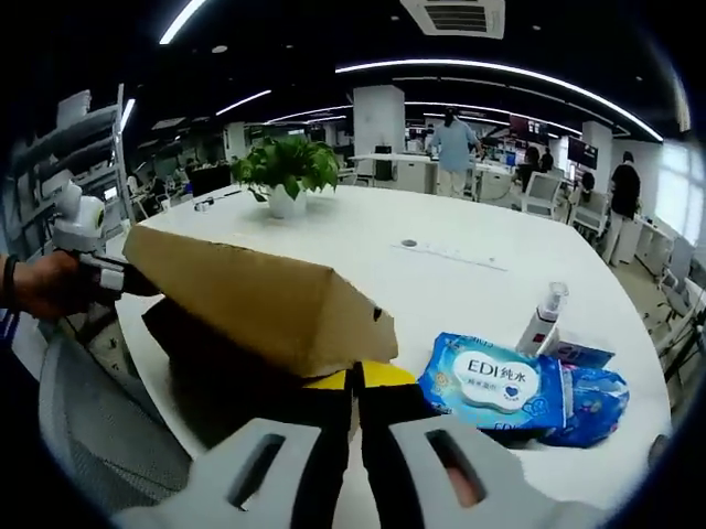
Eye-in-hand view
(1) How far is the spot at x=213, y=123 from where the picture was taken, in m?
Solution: Around 4.615 meters
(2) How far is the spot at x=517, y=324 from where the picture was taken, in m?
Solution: Around 0.303 meters
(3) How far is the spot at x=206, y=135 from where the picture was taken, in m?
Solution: Around 4.622 meters
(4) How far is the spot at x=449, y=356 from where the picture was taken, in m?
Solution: Around 0.239 meters
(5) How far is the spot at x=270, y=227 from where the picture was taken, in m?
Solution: Around 0.714 meters
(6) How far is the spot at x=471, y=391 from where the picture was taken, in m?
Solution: Around 0.189 meters
